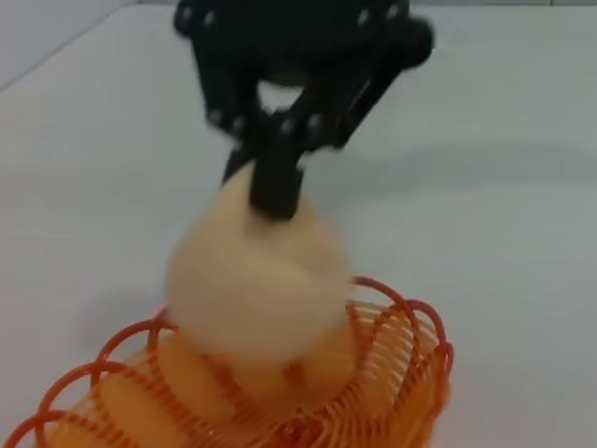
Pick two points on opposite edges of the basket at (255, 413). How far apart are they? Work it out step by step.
Physical span ≈ 13.5 cm
Edge pixels: (37, 413), (439, 413)
Span in the image = 439 − 37 = 402 px
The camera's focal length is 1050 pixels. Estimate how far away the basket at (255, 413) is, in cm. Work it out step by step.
Distance = focal length × physical span ÷ span in the image = 1050 × 13.5 ÷ 402 = 35.3 cm
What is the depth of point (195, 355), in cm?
40.0
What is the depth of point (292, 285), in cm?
35.3
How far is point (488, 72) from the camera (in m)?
0.786
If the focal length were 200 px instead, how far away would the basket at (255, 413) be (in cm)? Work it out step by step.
Distance = focal length × physical span ÷ span in the image = 200 × 13.5 ÷ 402 = 6.7 cm
